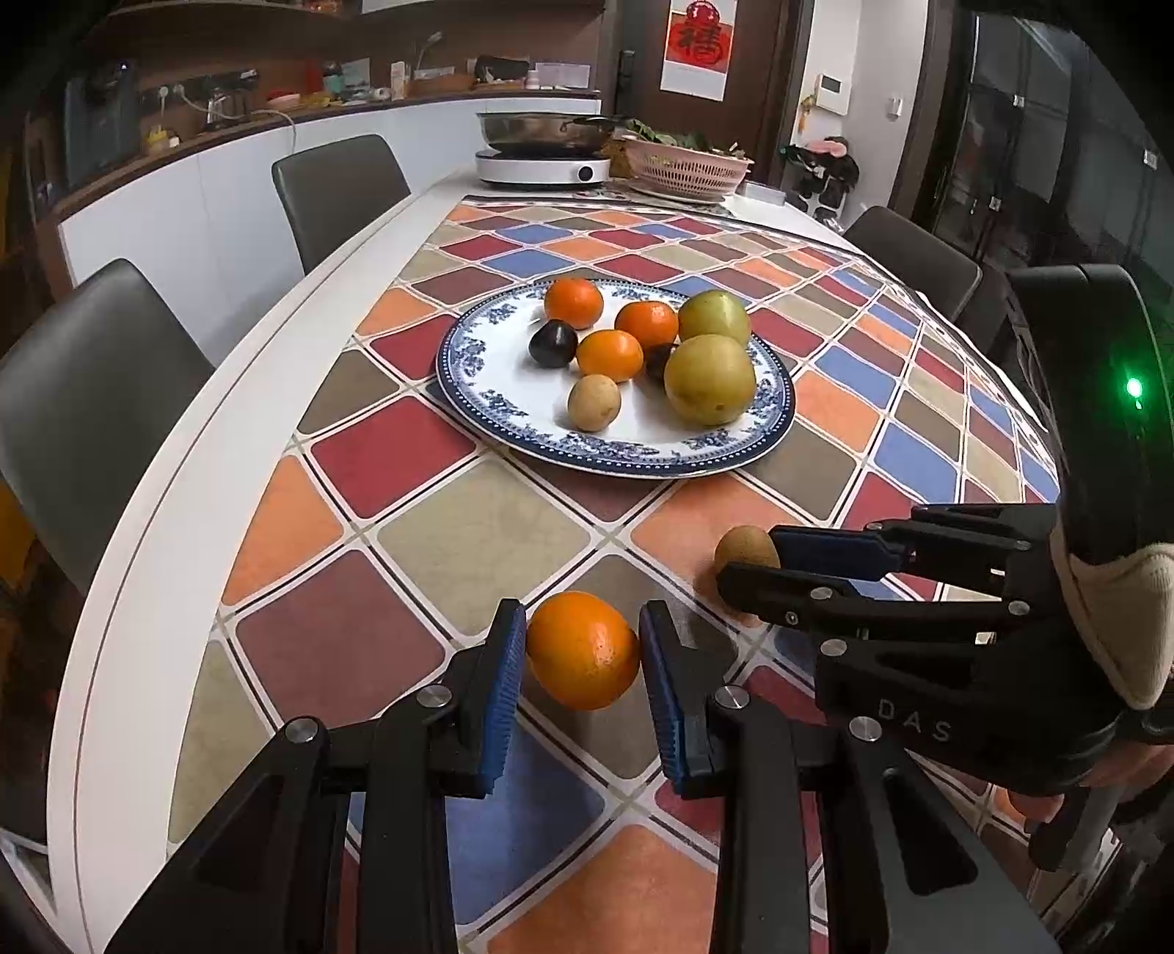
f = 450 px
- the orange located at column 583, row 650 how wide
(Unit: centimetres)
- About 3.4 cm.
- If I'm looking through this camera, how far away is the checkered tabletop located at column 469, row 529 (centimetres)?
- About 18.7 cm.
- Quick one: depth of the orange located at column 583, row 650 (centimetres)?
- About 11.3 cm.
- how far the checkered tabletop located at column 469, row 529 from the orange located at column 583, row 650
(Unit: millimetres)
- About 92 mm.
